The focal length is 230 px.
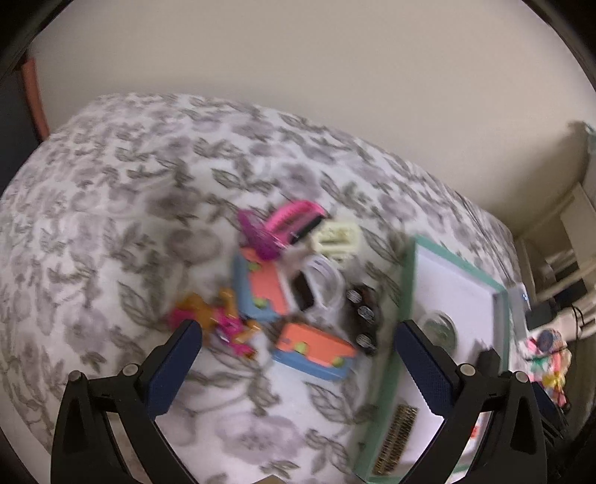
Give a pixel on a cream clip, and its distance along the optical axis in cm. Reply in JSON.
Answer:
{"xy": [335, 239], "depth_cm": 24.2}

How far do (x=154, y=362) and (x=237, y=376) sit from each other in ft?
0.44

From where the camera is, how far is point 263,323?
0.690 feet

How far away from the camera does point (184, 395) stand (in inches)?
6.35

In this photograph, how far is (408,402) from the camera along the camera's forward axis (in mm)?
192

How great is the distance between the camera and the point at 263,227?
236mm

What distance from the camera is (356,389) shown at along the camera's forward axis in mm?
195

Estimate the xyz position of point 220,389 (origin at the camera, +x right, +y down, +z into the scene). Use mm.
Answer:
(-69, 119, 173)

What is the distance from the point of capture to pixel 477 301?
27.6 centimetres

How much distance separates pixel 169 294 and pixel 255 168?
0.20m

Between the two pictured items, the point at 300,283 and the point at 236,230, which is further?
the point at 236,230

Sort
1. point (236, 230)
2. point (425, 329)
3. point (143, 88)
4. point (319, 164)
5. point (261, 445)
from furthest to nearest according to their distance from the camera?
point (143, 88), point (319, 164), point (236, 230), point (425, 329), point (261, 445)

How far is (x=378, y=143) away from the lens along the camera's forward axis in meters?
0.41

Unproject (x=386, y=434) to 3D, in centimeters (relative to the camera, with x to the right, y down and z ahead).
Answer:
(9.4, 18.8, 17.3)

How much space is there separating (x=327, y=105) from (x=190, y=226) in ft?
1.12

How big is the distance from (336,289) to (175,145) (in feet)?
1.06

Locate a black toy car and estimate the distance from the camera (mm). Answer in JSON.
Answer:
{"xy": [363, 316], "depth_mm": 200}

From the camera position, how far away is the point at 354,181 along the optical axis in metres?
0.33
